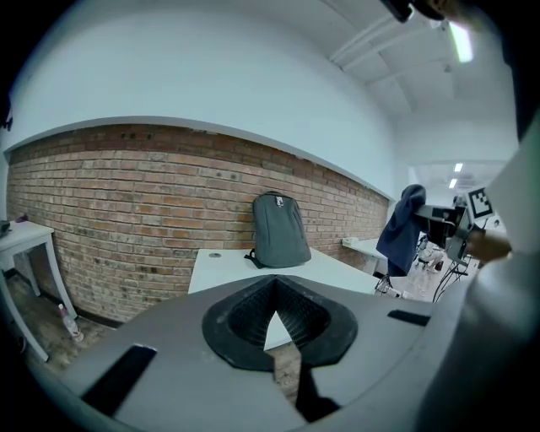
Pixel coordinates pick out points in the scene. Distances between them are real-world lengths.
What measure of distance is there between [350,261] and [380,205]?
3.417 ft

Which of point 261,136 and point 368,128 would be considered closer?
point 261,136

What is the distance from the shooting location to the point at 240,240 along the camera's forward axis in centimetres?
77.2

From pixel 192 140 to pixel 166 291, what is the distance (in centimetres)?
93.3

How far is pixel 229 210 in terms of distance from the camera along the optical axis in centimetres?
72.8

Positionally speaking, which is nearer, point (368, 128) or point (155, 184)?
point (155, 184)

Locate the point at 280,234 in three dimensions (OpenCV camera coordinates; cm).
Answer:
(3.8, 9.3, 59.2)

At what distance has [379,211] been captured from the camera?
162.4 cm

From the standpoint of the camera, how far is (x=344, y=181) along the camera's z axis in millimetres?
1155

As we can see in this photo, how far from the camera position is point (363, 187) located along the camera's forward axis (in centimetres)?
132.9

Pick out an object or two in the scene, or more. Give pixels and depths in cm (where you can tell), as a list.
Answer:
- backpack (279, 229): 60.5 cm
- cloth (403, 227)

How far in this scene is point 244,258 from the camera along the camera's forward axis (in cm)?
65.3

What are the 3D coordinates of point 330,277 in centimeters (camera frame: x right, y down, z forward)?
(27.0, 29.5, 53.0)

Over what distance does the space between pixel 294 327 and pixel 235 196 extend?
72.7 centimetres

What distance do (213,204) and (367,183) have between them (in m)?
1.463

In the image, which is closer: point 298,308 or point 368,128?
point 298,308

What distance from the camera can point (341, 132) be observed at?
89.9 cm

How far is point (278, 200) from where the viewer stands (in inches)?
30.17
